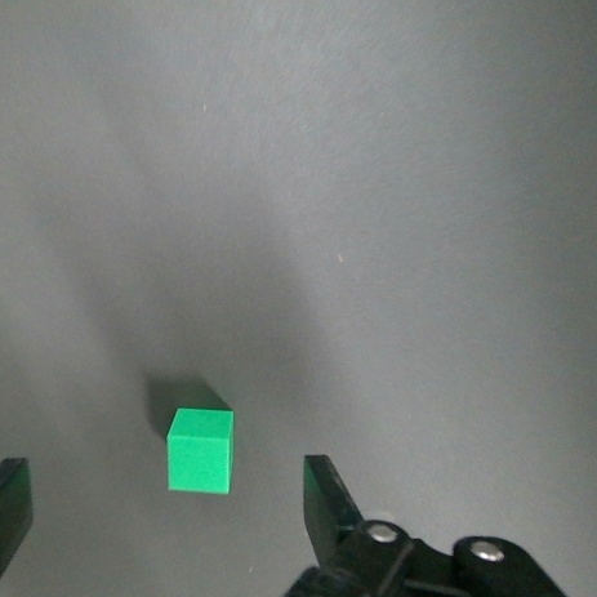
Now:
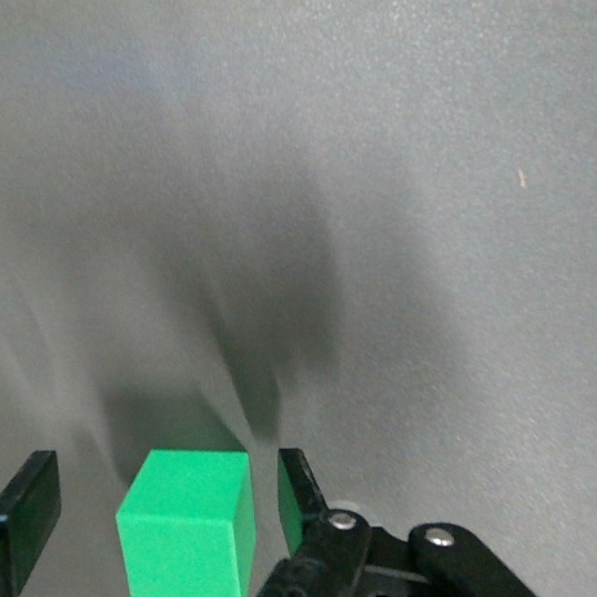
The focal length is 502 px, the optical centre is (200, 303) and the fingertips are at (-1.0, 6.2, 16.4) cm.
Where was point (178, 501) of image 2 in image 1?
[197, 430]
